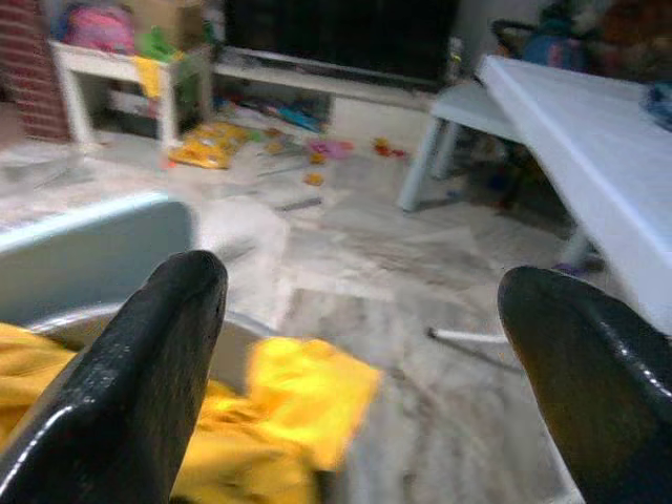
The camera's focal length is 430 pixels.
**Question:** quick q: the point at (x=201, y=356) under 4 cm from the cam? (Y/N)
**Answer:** N

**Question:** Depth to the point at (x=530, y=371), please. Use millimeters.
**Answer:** 91 mm

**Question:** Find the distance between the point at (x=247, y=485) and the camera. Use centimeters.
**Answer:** 29.2 cm

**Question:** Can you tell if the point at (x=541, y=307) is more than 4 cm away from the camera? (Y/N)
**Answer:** Y

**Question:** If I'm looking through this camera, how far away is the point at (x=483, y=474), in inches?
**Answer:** 37.0 in

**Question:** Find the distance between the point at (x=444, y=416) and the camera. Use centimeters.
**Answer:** 104.1 cm

